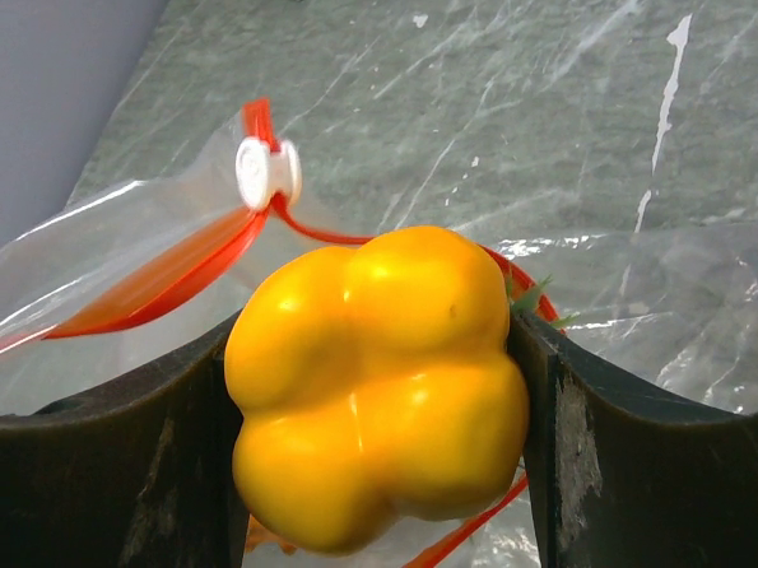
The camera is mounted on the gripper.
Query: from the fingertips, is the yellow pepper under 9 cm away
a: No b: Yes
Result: b
